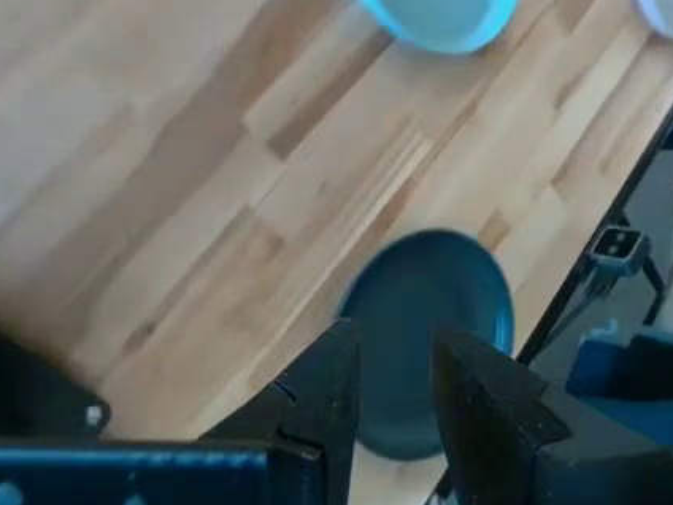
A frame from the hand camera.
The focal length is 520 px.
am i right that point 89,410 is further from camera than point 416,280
nope
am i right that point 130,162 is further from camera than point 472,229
nope
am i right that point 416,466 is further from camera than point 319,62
yep
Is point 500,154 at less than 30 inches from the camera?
yep
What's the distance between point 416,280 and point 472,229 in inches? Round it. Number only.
3
